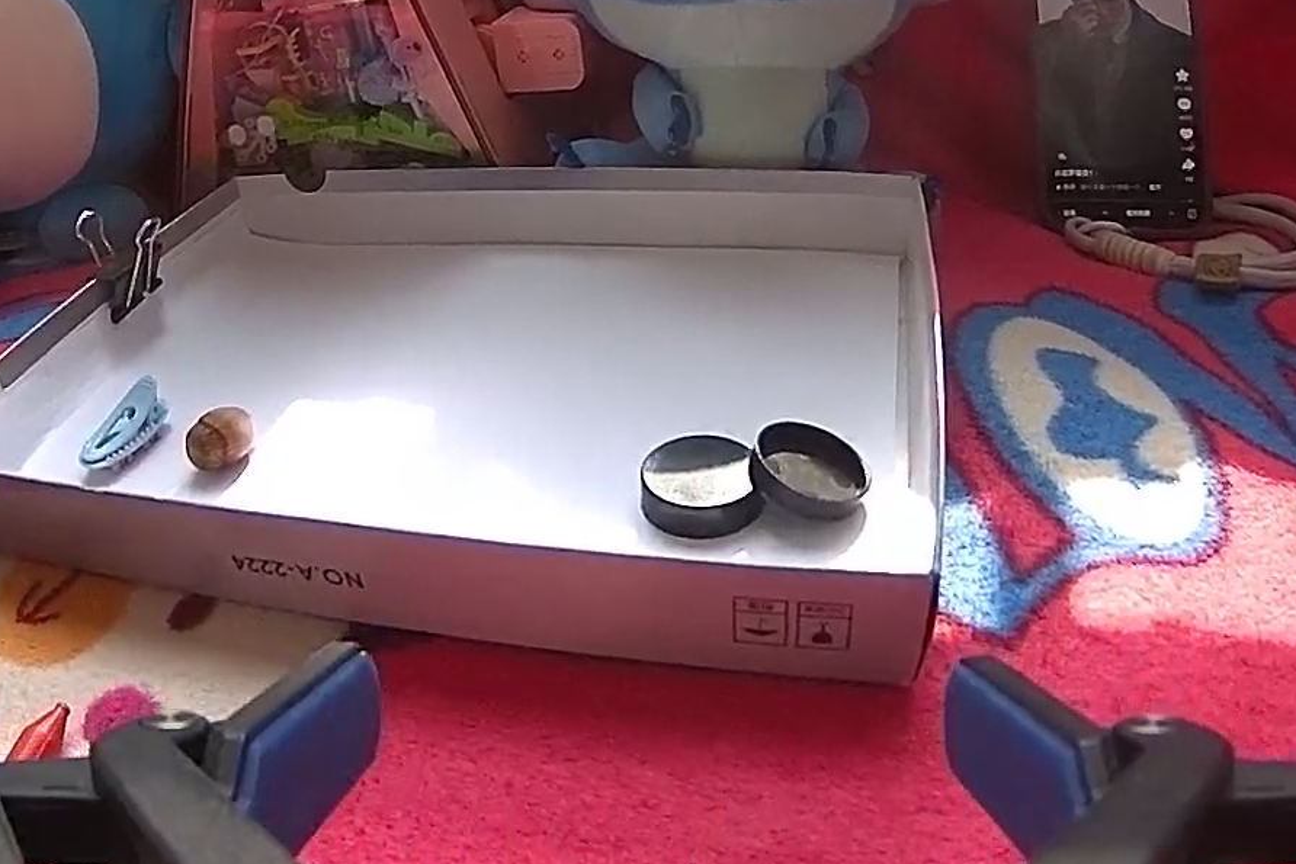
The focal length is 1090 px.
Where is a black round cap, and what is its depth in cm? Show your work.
Position in the image: (696, 482)
Edge pixels: (641, 493), (754, 480)
Apparent size = sqrt((754 - 641)**2 + (493 - 480)**2) = 114 px
Physical size ~ 3.0 cm
Distance from the camera = focal length * physical size / apparent size = 1090 * 3.0 / 114 = 28.7 cm
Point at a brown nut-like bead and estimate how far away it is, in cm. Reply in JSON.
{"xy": [220, 437], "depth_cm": 30.8}
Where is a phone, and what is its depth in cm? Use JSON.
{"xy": [1116, 63], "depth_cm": 43.3}
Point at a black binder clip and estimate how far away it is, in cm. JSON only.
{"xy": [131, 273], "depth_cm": 37.6}
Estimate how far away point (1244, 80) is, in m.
0.433
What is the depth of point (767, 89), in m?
0.412
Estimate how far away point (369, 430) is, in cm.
33.2
